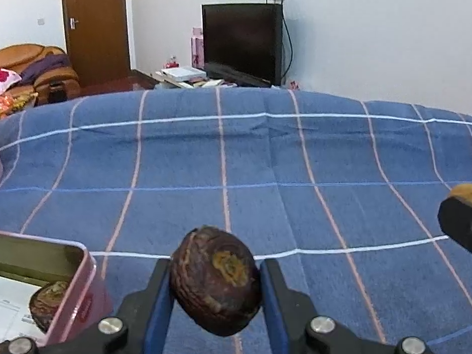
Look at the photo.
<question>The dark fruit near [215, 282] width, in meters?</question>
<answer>0.037 m</answer>
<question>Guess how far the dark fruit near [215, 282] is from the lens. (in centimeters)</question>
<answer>10.0 cm</answer>
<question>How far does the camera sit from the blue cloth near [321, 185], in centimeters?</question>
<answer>29.2 cm</answer>
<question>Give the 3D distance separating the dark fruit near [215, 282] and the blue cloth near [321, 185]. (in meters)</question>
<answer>0.221 m</answer>
